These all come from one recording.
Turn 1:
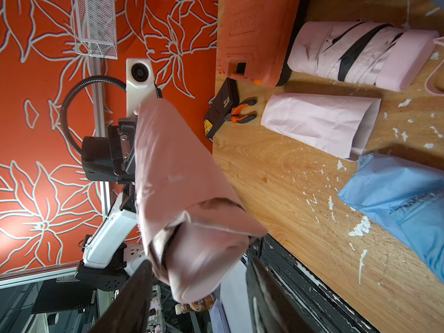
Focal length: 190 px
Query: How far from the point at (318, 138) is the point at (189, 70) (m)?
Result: 0.585 metres.
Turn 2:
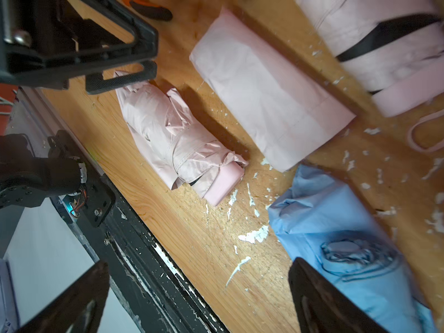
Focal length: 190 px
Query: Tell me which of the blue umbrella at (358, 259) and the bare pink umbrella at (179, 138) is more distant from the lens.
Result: The bare pink umbrella.
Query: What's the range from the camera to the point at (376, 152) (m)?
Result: 0.198 metres.
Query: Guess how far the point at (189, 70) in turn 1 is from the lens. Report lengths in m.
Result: 0.717 metres.
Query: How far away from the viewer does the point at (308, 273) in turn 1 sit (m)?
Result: 0.373 metres.
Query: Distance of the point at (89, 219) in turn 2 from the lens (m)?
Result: 0.317 metres.
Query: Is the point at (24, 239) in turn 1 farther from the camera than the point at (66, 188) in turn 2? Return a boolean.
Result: True
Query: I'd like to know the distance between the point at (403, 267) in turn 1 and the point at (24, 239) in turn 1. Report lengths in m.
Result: 0.988 metres.
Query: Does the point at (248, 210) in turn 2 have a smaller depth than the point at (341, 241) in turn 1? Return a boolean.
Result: True
